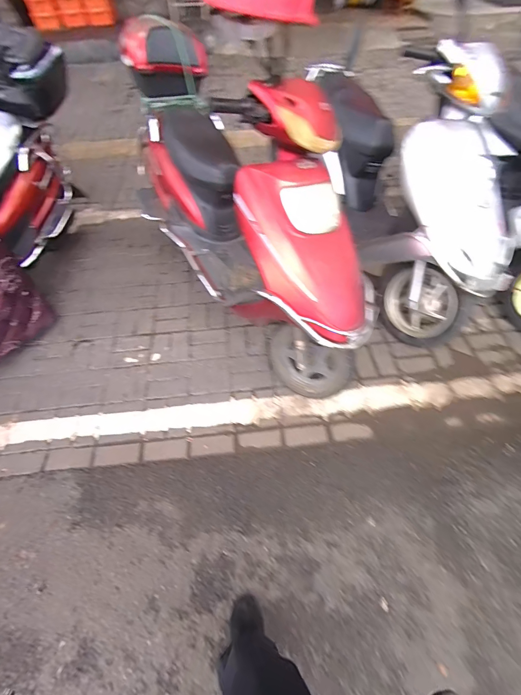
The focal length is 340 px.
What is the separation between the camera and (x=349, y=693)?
1.00 m

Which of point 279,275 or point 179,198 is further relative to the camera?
point 179,198

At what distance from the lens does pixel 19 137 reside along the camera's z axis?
71.95 inches

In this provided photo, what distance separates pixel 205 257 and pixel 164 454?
974mm

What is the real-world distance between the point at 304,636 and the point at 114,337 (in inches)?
62.95

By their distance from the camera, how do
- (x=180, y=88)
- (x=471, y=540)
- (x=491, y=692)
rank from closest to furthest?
(x=491, y=692) < (x=471, y=540) < (x=180, y=88)

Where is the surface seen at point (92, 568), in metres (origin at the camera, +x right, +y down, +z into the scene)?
(-0.605, 0.796, 1.235)

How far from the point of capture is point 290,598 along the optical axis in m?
1.16

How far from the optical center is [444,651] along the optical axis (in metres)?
1.08

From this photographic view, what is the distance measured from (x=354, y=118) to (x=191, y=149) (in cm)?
88.2

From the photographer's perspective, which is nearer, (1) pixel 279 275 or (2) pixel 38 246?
(1) pixel 279 275

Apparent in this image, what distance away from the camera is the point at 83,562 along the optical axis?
125.2 cm

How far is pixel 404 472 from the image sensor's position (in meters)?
1.41

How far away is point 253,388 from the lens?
169.9 cm

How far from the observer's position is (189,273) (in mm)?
2236

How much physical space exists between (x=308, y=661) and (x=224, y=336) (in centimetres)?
134.3

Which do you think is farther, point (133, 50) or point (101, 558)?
point (133, 50)

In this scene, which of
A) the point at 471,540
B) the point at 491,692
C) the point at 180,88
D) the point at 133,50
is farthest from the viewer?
the point at 180,88

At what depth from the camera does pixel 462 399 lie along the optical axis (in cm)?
161.9

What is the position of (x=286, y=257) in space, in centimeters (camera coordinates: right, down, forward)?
(9.0, -30.6, 117.1)

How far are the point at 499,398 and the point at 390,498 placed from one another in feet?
2.51

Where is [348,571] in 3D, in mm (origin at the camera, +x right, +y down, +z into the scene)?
(308, 780, 1197)

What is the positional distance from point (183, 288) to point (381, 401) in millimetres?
1298
